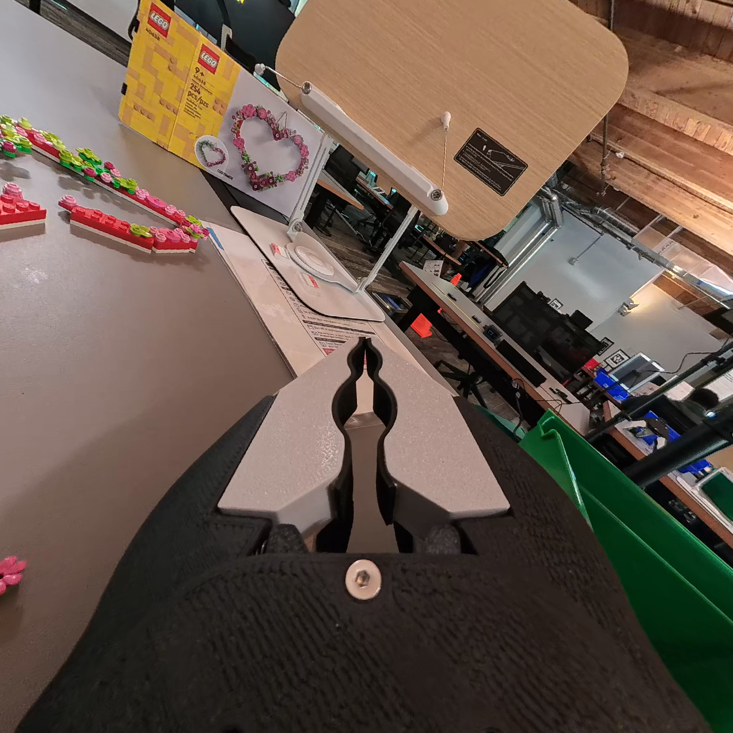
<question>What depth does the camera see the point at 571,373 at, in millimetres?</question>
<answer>approx. 2915 mm</answer>
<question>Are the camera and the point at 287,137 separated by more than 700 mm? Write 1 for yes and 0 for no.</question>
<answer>0</answer>
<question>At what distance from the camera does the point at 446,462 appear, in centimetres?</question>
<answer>approx. 7.5 cm</answer>
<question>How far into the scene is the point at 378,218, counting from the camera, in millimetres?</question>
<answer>approx. 4867 mm</answer>
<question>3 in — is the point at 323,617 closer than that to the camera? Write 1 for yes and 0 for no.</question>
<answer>1</answer>
